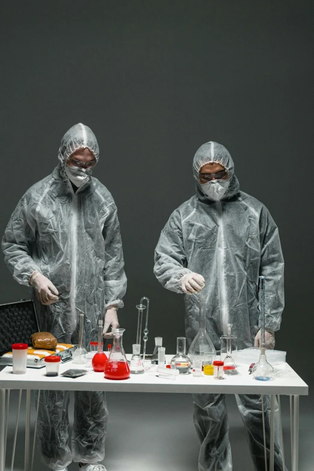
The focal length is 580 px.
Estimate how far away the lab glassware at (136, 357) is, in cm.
249.4
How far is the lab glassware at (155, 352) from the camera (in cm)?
264.6
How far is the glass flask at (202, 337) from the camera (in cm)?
259.0
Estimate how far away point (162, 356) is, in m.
2.545
